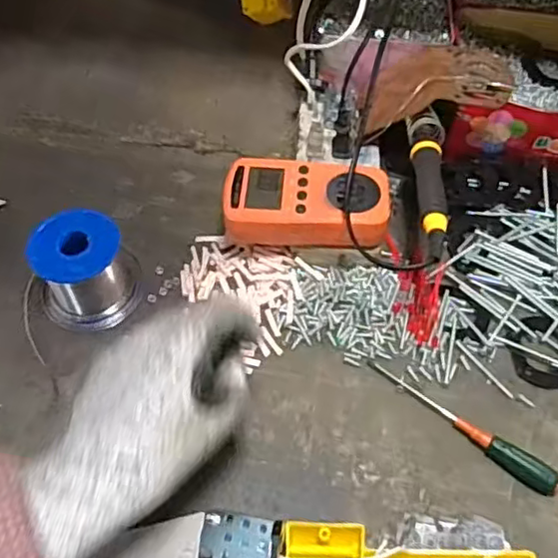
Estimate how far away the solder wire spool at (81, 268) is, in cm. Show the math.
Edge pixels: (81, 208), (80, 329)
Physical size ~ 9.3 cm
Size in the image = sqrt((81 - 80)**2 + (329 - 208)**2) = 121 px
Focal length ~ 620 px
Depth = focal length * physical size / size in the image = 620 * 9.3 / 121 = 47.7 cm
